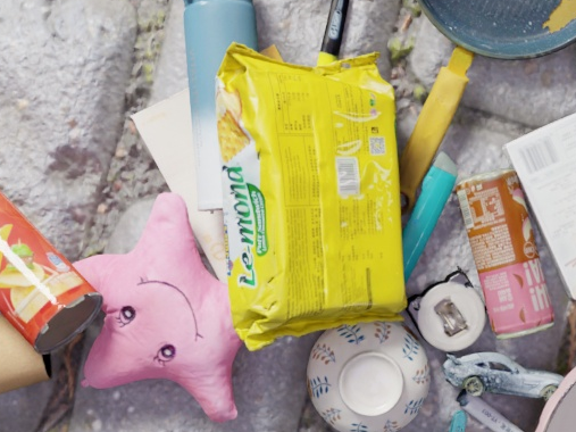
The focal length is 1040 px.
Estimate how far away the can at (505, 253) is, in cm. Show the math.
Edge pixels: (483, 174), (526, 335)
True size ≈ 14.9 cm
Apparent size = √((526 - 483)² + (335 - 174)²) = 167 px
Depth = focal length × true size / apparent size = 1040 × 14.9 / 167 = 92.8 cm
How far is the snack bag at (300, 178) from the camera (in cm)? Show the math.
Edge pixels: (242, 44), (259, 349)
True size ≈ 25.7 cm
Apparent size = √((259 - 242)² + (349 - 44)²) = 305 px
Depth = focal length × true size / apparent size = 1040 × 25.7 / 305 = 87.6 cm
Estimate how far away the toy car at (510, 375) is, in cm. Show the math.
Edge pixels: (442, 370), (563, 377)
True size ≈ 10.9 cm
Apparent size = √((563 - 442)² + (377 - 370)²) = 121 px
Depth = focal length × true size / apparent size = 1040 × 10.9 / 121 = 93.7 cm
